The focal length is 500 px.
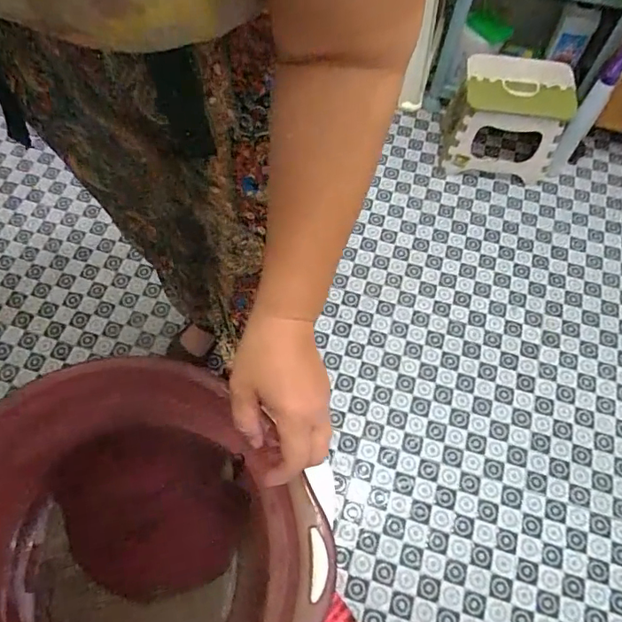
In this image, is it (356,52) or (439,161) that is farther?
(439,161)

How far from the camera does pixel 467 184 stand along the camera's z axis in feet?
4.092

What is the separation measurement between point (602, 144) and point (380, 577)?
3.879 ft

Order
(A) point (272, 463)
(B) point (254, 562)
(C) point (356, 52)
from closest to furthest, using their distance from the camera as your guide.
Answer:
(C) point (356, 52) < (A) point (272, 463) < (B) point (254, 562)

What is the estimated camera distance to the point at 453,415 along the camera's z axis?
969mm

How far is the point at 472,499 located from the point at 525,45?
1139 millimetres

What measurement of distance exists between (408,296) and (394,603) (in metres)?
0.588

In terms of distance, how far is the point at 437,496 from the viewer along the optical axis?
901 millimetres

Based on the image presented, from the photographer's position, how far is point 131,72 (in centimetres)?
42.5

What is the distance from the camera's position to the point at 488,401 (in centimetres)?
99.1

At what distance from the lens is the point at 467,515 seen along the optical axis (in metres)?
0.889

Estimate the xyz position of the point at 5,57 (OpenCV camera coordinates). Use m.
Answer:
(-0.269, -0.224, 0.436)

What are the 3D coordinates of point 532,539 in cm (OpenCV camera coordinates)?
(38.5, 39.7, 87.4)

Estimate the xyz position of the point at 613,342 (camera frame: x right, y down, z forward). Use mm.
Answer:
(633, 67, 1075)

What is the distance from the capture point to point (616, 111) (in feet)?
3.947

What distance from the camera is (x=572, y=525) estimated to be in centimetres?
89.5

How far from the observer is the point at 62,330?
1.016 m

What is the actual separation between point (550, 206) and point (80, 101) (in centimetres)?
109.9

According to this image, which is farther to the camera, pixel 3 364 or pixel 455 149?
pixel 455 149

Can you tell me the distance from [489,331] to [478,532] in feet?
1.312

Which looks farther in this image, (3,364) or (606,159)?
(606,159)

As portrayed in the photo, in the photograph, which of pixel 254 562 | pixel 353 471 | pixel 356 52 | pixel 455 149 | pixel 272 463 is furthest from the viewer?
pixel 455 149

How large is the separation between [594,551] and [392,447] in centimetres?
38.2
